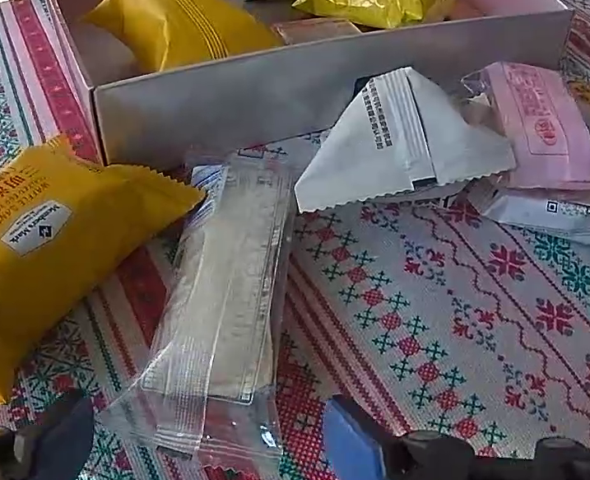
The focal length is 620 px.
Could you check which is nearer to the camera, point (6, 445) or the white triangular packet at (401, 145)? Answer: That would be point (6, 445).
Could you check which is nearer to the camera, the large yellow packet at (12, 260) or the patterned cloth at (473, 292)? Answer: That would be the large yellow packet.
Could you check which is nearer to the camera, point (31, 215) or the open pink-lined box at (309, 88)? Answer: That would be point (31, 215).
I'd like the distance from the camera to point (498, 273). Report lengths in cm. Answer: Around 22.0 cm.
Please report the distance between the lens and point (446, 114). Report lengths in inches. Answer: The camera is 8.1 in from point (446, 114).
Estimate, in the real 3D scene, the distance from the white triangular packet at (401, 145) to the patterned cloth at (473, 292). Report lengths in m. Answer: 0.058 m
